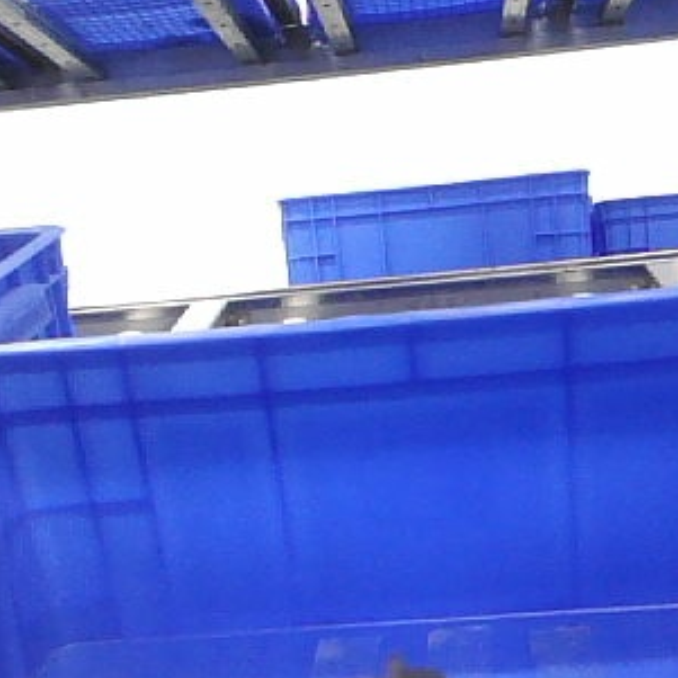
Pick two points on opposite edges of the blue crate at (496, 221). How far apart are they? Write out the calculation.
Actual size: about 42.0 cm
Edges: (287, 243), (589, 212)
Size in the image = sqrt((589 - 287)^2 + (243 - 212)^2) = 304 px
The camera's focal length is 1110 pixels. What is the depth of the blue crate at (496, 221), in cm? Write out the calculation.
Depth = focal length * actual size / size in the image = 1110 * 42.0 / 304 = 153.4 cm
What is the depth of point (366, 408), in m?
0.514
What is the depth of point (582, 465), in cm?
52.0
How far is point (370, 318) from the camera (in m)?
0.508
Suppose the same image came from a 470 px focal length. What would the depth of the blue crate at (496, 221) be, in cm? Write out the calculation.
Depth = focal length * actual size / size in the image = 470 * 42.0 / 304 = 64.9 cm
